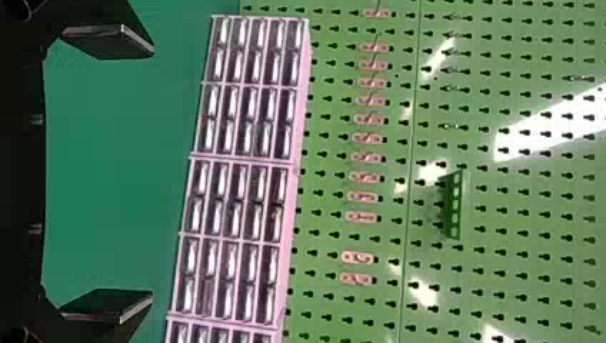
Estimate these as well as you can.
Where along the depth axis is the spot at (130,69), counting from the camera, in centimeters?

45.4 cm.

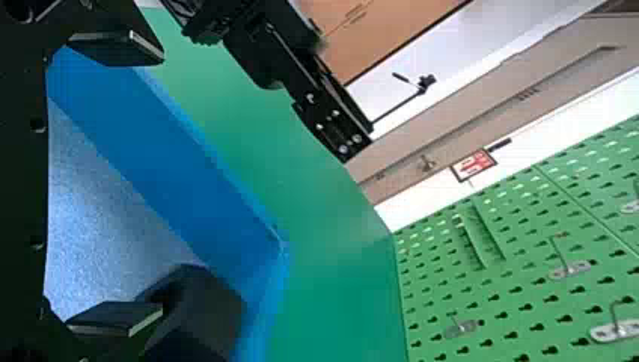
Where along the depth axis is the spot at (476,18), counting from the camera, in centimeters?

222.2 cm.

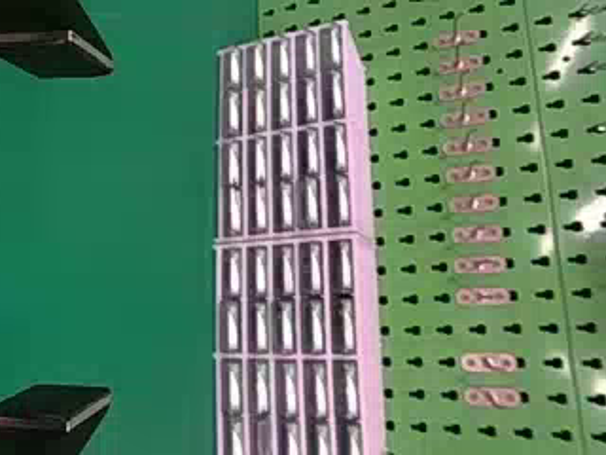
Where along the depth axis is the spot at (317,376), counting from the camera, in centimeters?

54.1 cm.

